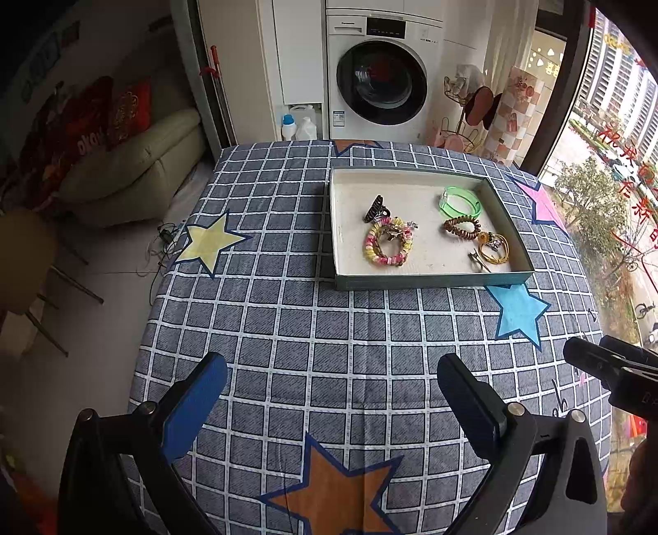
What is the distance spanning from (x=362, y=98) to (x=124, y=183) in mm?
1257

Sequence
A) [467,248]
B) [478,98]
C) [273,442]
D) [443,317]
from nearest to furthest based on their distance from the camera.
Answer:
[273,442] → [443,317] → [467,248] → [478,98]

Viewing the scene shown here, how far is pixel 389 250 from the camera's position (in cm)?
33.4

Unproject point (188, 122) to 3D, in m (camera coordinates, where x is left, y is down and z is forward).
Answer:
(0.694, -0.770, 0.908)

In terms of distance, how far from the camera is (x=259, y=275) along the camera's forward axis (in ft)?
1.065

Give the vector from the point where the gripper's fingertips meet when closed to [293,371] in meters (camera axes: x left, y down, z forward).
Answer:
(0.042, 0.062, 0.130)

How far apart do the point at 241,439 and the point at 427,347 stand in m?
0.232

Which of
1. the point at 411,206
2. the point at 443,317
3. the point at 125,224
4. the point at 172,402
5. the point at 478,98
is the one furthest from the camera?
the point at 125,224

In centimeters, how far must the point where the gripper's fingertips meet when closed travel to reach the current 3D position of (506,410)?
9.1

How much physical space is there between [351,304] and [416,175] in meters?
0.260

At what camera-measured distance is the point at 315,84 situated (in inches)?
43.24

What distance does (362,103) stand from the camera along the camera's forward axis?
44.51 inches

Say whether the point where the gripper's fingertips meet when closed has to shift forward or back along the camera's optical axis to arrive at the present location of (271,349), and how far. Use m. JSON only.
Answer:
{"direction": "forward", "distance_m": 0.144}

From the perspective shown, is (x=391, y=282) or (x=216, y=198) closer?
(x=391, y=282)

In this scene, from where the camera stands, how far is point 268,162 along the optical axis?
456mm

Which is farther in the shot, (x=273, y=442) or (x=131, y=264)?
(x=131, y=264)

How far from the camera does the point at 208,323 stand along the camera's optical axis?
0.951ft

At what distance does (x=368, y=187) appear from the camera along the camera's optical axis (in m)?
0.403

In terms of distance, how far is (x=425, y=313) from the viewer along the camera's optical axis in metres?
0.292

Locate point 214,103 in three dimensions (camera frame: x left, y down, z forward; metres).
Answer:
(0.558, -0.843, 0.890)

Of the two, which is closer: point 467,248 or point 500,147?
point 467,248

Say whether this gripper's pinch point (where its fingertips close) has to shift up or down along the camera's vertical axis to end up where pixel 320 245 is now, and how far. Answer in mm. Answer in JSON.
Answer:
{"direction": "up", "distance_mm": 83}

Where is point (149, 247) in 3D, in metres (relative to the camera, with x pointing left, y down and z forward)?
(0.946, -0.178, 1.067)

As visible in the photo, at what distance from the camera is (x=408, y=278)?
0.284m

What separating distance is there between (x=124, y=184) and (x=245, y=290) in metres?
1.053

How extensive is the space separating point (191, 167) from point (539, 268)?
147.2 centimetres

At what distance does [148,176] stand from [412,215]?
3.460 feet
